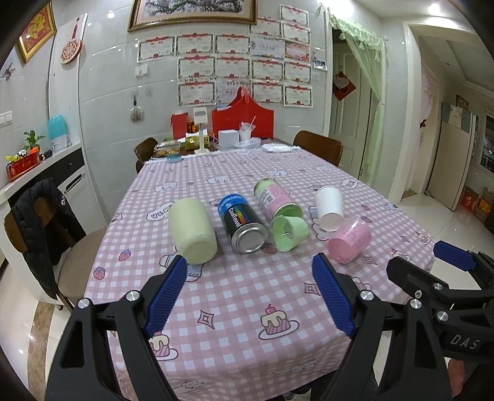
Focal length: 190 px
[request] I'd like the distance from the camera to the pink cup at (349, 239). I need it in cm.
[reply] Approximately 27.7cm.
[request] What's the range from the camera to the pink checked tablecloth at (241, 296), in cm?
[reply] About 25.1cm from the camera.
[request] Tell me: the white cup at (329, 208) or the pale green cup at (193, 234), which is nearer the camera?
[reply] Going with the pale green cup.
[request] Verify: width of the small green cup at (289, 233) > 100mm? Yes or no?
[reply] no
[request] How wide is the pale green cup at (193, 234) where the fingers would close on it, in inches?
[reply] It measures about 2.7in.
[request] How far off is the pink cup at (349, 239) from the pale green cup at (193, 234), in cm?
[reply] Just about 24.7cm.
